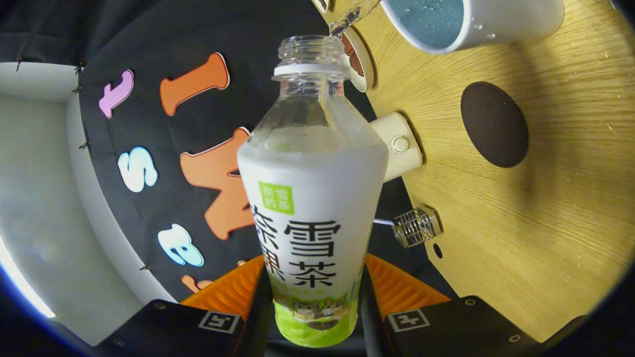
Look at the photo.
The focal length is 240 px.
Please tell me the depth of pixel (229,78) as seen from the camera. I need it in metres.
Close to 0.647 metres.

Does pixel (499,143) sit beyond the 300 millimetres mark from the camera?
no

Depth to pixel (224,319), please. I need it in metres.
Looks like 0.071 metres.

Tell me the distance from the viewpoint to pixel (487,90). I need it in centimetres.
Somewhere near 16.6 centimetres.

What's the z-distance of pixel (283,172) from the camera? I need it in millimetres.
Around 72 millimetres.

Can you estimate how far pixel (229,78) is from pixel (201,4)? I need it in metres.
About 0.405 metres apart.

